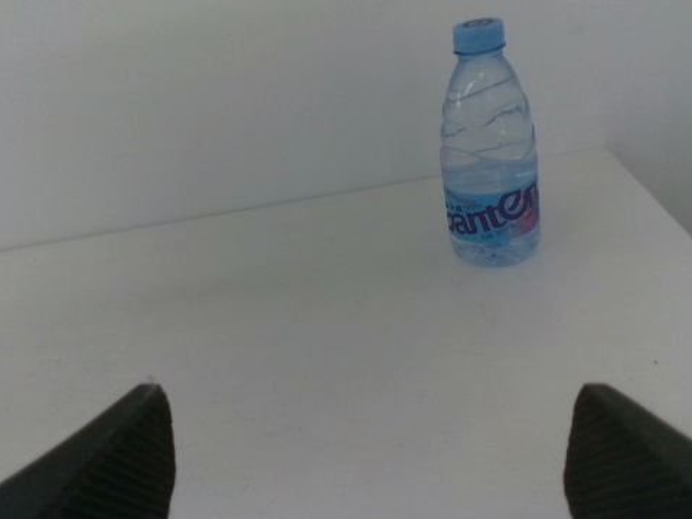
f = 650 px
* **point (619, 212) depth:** 513 mm
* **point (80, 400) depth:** 416 mm
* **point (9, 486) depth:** 80 mm
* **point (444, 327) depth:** 420 mm
